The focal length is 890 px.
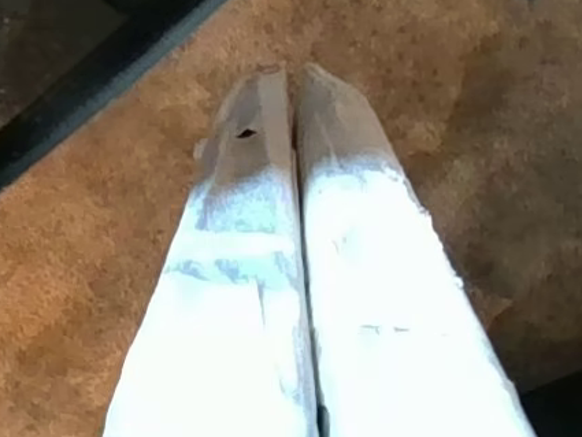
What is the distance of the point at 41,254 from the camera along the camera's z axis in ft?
1.780

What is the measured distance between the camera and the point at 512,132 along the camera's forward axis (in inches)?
21.36

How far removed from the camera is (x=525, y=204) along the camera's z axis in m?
0.557

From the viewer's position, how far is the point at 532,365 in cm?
59.1

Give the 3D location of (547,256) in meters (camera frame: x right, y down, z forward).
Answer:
(0.156, 0.023, 0.569)

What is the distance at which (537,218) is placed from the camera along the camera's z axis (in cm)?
56.1

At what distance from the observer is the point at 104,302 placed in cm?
55.5

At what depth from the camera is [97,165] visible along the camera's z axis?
52.9cm

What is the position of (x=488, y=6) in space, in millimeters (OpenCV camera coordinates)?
(113, -123, 518)

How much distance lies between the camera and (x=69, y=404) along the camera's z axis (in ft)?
1.886

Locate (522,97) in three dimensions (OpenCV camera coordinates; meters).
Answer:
(0.135, -0.072, 0.537)

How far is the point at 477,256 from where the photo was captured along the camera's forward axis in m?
0.567
